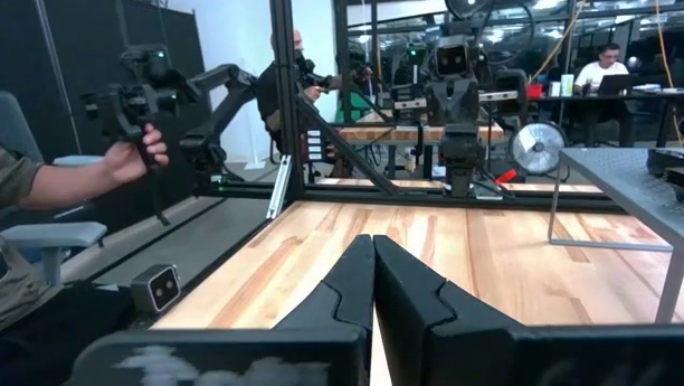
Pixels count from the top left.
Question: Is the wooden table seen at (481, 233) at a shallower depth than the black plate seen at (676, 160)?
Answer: no

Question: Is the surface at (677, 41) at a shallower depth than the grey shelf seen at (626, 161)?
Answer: no

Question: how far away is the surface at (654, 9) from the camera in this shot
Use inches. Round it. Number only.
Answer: 125

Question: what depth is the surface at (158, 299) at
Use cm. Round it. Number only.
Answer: 43

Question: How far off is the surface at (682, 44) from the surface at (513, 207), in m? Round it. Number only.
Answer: 3.88

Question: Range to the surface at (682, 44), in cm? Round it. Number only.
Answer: 318

